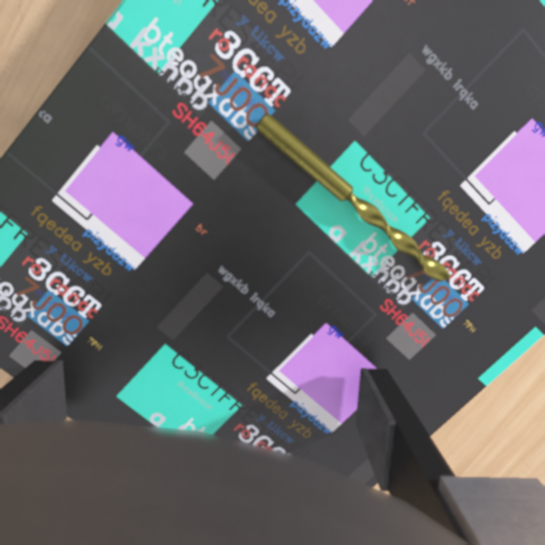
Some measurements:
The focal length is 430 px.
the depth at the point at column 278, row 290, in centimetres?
10.5 cm
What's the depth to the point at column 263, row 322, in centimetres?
10.7 cm
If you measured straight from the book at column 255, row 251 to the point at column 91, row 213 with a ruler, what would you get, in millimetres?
38 mm
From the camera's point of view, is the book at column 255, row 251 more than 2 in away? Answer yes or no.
yes
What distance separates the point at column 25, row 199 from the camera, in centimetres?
9.7 cm
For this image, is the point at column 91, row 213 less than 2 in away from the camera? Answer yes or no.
no
